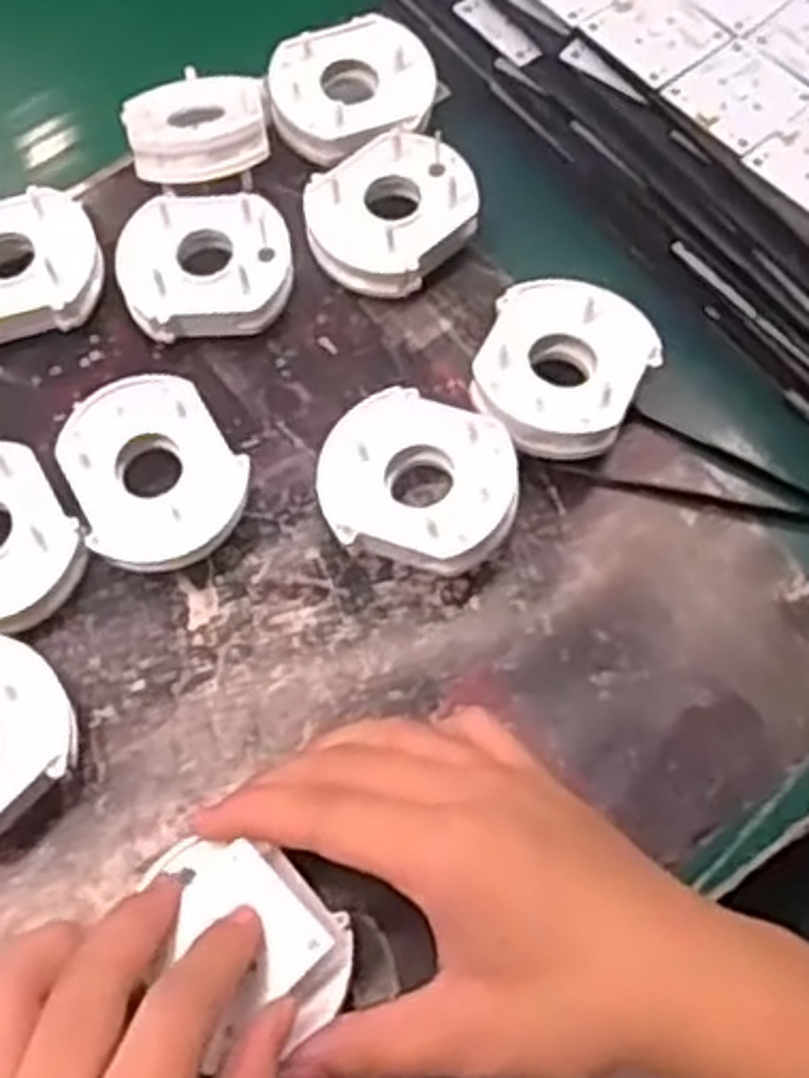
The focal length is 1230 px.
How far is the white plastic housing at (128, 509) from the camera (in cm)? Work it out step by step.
Edge pixels: (148, 374), (148, 574)
Actual span ≈ 7.6 cm
Span in the image = 574 - 374 = 200 px
Distance = focal length * actual span / span in the image = 1230 * 7.6 / 200 = 46.7 cm
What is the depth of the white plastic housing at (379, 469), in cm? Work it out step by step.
Edge pixels: (315, 480), (519, 480)
Actual span ≈ 7.6 cm
Span in the image = 519 - 315 = 204 px
Distance = focal length * actual span / span in the image = 1230 * 7.6 / 204 = 45.8 cm
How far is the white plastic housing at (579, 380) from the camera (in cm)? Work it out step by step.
Edge pixels: (471, 365), (661, 365)
Actual span ≈ 7.3 cm
Span in the image = 661 - 471 = 190 px
Distance = focal length * actual span / span in the image = 1230 * 7.3 / 190 = 47.3 cm
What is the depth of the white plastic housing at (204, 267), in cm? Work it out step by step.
Edge pixels: (113, 267), (294, 267)
Actual span ≈ 7.5 cm
Span in the image = 294 - 113 = 181 px
Distance = focal length * actual span / span in the image = 1230 * 7.5 / 181 = 51.0 cm
